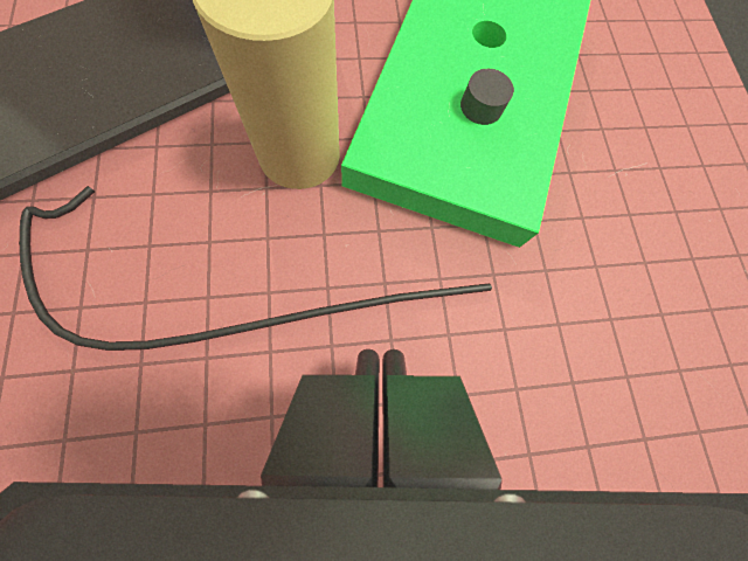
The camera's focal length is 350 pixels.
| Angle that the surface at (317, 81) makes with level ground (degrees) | 90 degrees |
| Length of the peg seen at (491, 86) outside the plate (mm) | 11mm |
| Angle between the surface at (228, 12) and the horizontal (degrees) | 0 degrees |
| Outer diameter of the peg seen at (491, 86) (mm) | 19mm |
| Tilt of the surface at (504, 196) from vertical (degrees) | 90 degrees |
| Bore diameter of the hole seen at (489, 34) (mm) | 17mm |
